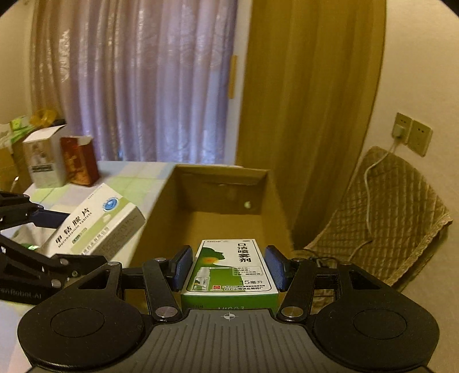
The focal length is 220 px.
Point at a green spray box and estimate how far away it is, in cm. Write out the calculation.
Location: (228, 276)
Edge pixels: (188, 273), (271, 276)
Apparent span = √((271 - 188)² + (276 - 273)²) = 83 px
Physical span ≈ 4.3 cm
Distance = focal length × physical span / apparent span = 220 × 4.3 / 83 = 11.4 cm
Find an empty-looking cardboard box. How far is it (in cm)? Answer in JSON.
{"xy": [203, 202], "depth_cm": 51.3}
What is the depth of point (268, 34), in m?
0.501
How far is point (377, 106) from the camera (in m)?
0.594
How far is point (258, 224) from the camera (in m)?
0.509
